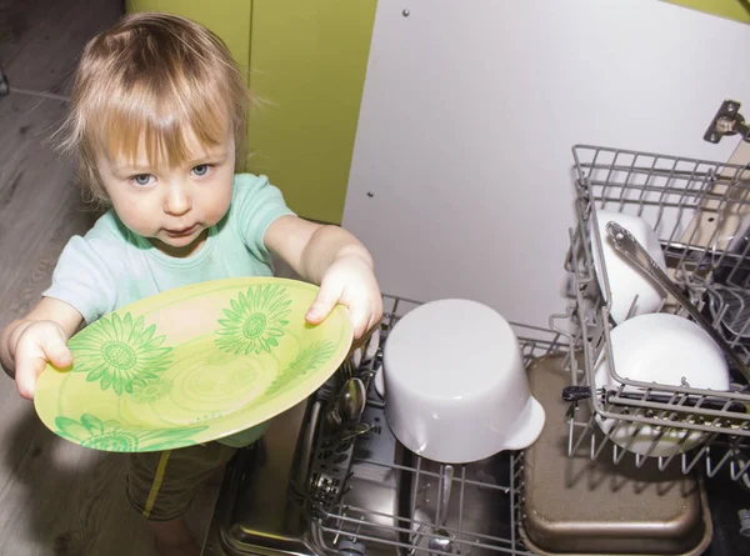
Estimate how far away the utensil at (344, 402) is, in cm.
87.4
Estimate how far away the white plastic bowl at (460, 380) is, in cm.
81.3
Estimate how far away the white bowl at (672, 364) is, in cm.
72.8
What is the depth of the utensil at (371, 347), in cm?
93.2
